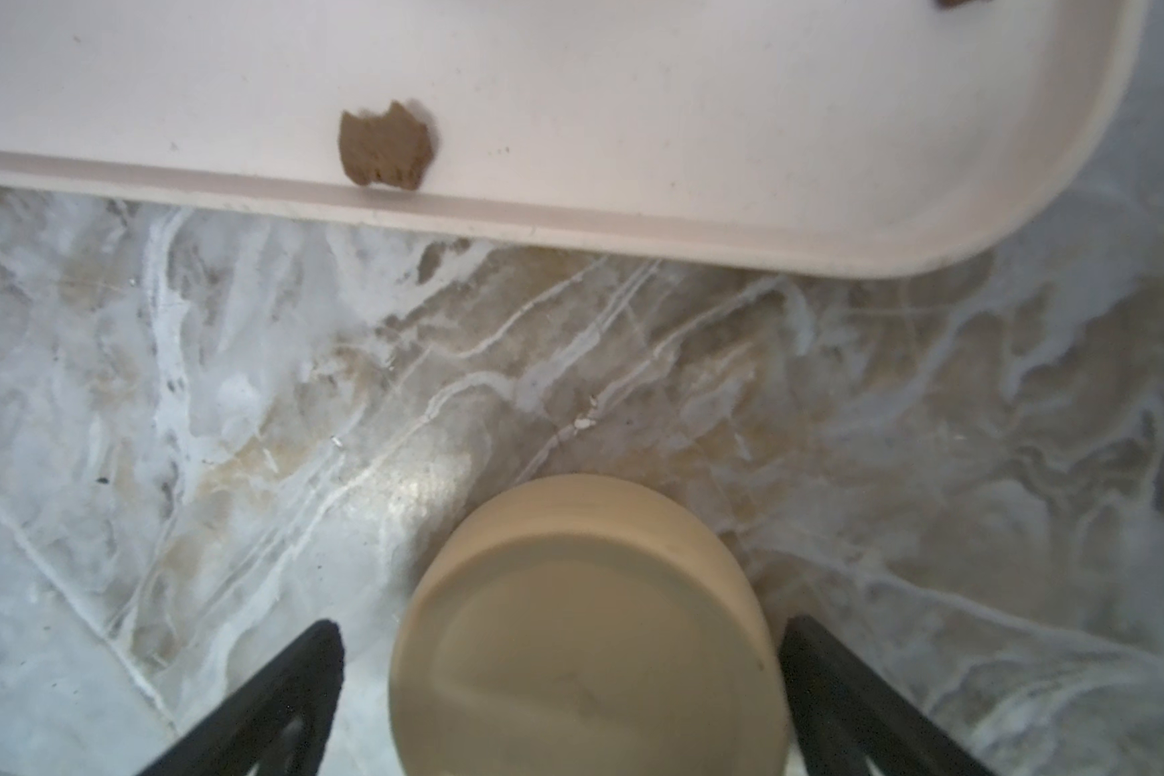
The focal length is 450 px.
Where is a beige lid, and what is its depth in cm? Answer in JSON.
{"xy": [592, 683], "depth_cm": 9.0}
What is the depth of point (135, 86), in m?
0.10
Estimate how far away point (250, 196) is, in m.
0.10
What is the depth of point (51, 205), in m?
0.11
